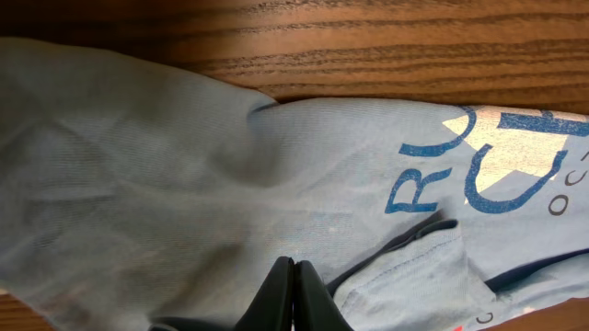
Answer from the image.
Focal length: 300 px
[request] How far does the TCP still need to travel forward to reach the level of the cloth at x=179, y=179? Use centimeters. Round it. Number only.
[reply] 3
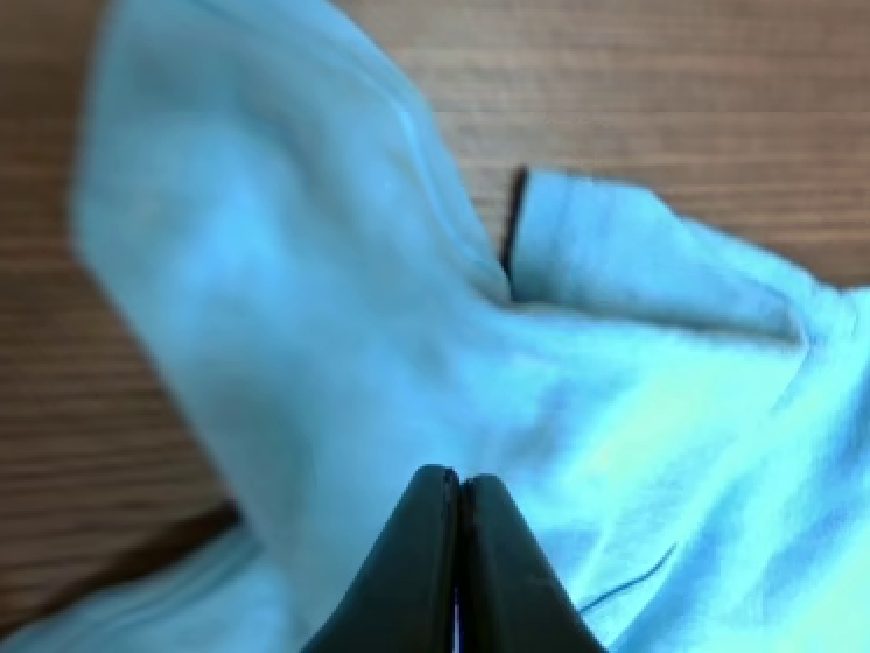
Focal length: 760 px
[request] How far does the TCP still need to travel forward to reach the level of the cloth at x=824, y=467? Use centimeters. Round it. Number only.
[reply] 9
